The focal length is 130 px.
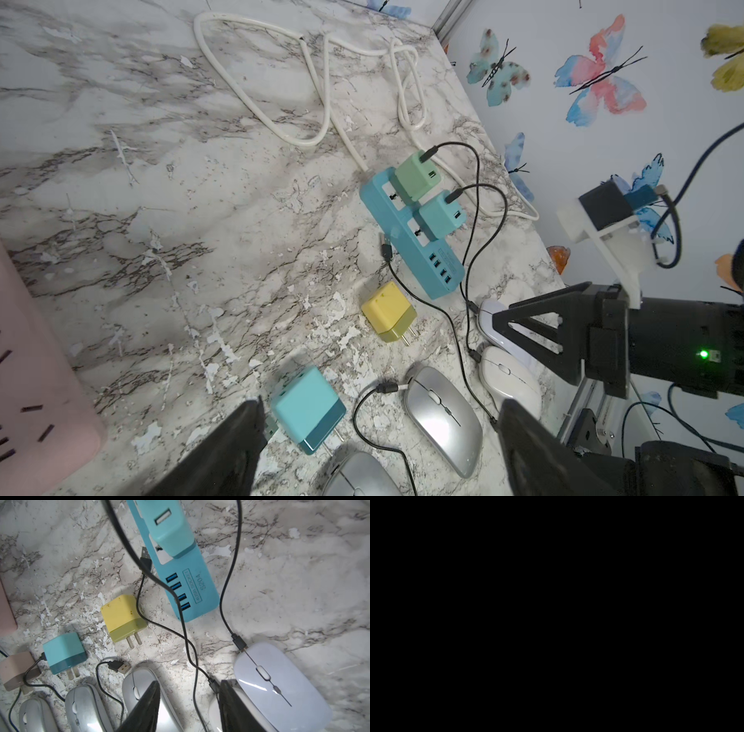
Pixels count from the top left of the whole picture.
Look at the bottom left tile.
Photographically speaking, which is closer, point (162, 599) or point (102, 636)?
point (162, 599)

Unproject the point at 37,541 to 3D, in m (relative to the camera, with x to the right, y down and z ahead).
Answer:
(-0.230, -0.107, 0.200)

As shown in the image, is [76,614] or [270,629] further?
[76,614]

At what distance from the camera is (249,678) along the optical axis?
0.474 feet

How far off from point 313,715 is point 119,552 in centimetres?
28.8

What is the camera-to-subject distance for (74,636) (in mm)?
195

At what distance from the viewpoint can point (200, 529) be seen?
15.4 centimetres

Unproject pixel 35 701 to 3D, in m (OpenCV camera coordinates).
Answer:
(-0.250, 0.133, 0.215)

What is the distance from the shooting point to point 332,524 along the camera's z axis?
13.0cm

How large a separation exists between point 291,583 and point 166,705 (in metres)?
0.196

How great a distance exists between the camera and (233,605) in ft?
0.507

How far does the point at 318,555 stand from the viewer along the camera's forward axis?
5.28 inches

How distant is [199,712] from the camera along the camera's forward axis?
175 mm

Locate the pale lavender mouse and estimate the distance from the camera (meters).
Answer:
[280,685], 0.139 meters

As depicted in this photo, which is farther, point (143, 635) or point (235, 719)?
point (143, 635)

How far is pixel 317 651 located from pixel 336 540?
0.354ft

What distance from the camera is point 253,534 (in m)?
0.144

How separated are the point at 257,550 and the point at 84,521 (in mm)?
233
